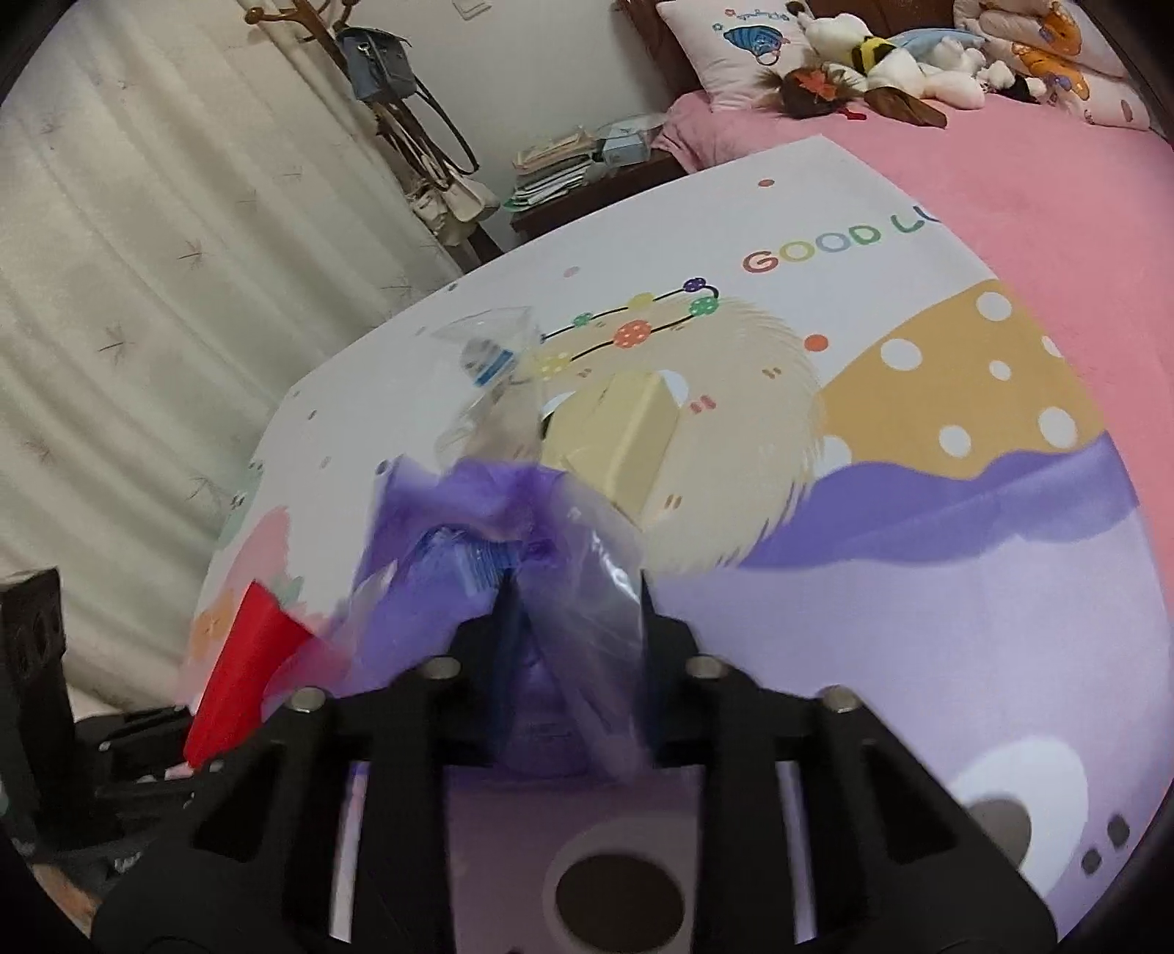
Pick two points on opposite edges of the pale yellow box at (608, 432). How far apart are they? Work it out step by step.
Real size ≈ 4.4 cm
Endpoints: (556, 411), (664, 455)
Apparent size = √((664 − 556)² + (455 − 411)²) = 117 px
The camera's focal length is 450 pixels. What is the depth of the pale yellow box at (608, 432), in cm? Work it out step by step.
Depth = focal length × real size / apparent size = 450 × 4.4 / 117 = 16.9 cm
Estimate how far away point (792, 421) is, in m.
0.147
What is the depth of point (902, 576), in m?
0.100
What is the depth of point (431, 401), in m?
0.277
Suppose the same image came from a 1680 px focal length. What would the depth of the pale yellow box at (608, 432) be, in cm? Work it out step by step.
Depth = focal length × real size / apparent size = 1680 × 4.4 / 117 = 63.2 cm
